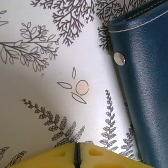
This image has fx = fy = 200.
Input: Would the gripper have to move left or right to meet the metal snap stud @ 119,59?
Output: Right.
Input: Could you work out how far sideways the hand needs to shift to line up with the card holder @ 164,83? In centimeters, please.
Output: Right 4.5 centimetres.
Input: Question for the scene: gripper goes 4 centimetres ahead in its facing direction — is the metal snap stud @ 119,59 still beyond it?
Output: No.
